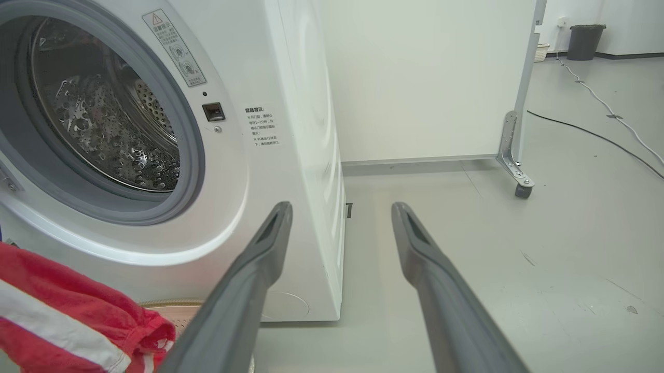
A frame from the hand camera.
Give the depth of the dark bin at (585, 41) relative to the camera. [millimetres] 2148
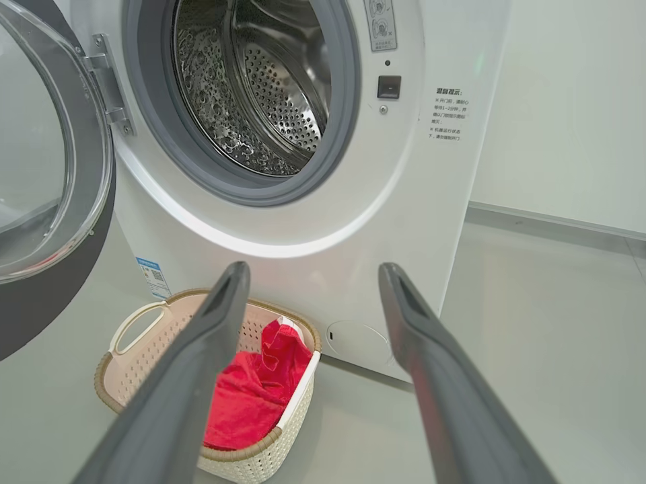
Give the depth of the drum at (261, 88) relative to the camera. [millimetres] 720
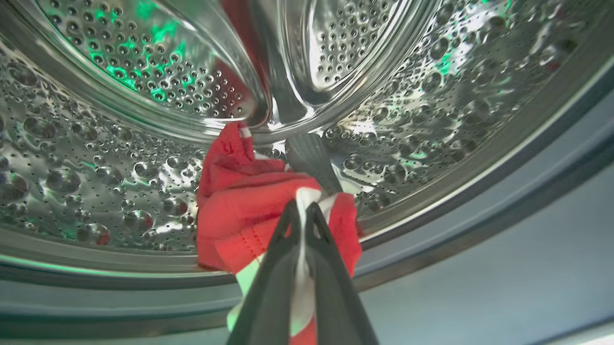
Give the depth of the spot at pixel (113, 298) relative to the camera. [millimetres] 114
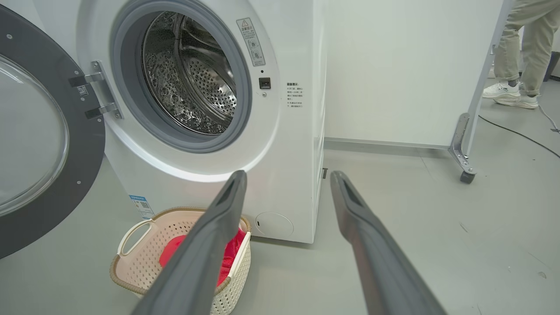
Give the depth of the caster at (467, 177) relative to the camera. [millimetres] 795
